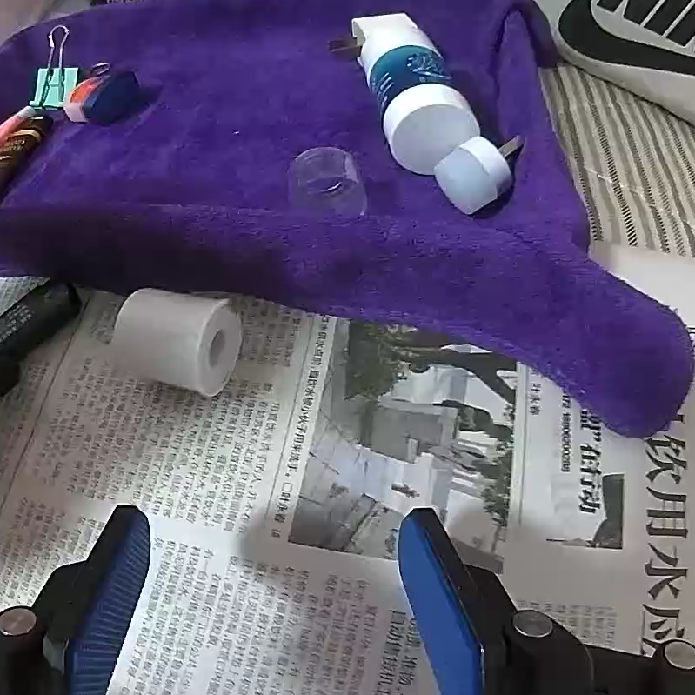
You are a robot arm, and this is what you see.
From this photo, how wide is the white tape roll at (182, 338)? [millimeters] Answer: 27 mm
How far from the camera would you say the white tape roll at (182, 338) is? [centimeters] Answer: 15.0 cm
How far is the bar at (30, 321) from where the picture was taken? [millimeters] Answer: 188 mm
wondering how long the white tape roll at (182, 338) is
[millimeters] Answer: 39 mm
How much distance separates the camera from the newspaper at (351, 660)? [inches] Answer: 4.9 in
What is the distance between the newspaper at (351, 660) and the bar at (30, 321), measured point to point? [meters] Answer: 0.161 m
